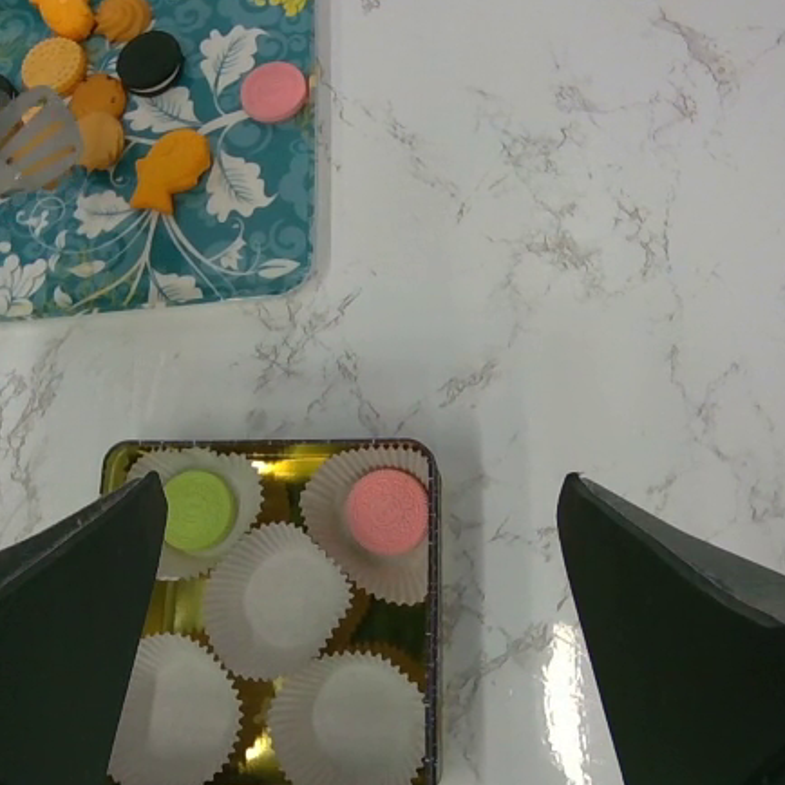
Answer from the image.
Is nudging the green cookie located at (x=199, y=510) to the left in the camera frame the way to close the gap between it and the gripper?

No.

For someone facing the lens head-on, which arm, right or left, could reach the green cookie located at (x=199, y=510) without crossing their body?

Right.

